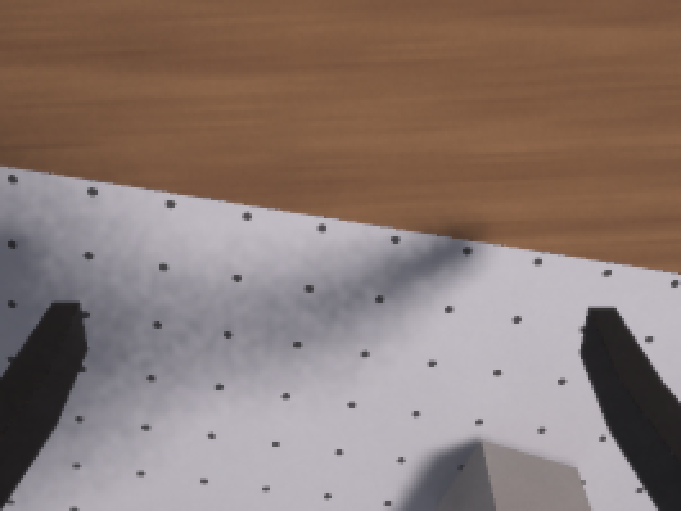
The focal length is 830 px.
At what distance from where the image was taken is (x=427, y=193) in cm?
17.3

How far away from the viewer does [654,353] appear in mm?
197

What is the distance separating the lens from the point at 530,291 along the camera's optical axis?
187mm

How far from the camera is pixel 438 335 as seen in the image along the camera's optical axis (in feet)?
0.64

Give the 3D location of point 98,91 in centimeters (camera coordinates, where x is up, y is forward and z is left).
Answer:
(3.2, 16.0, 4.7)

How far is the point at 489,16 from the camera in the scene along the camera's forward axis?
5.99 inches

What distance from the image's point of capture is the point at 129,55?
156 millimetres

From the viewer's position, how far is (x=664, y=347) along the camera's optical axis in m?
0.20

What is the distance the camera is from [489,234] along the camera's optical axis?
179mm

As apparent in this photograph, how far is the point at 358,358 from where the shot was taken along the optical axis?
0.647 feet
